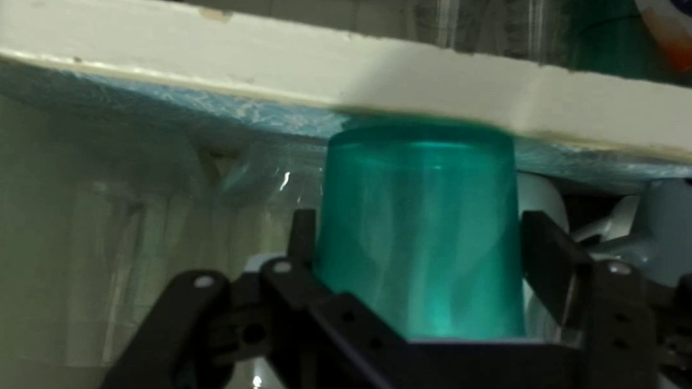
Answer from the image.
Question: Figure out whether the spot at pixel <610, 31> or the spot at pixel <460, 188> is nearer the camera.
Answer: spot at pixel <460, 188>

Question: Give a pixel on any cupboard shelf, and its distance along the optical axis in mm.
Answer: <221, 47>, 133 millimeters

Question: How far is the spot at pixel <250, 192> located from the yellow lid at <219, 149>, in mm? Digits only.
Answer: Can't see any yellow lid

Question: What's the straight distance from the spot at pixel <429, 209> over to the spot at pixel <261, 82>, in mm? Digits only.
Answer: 62

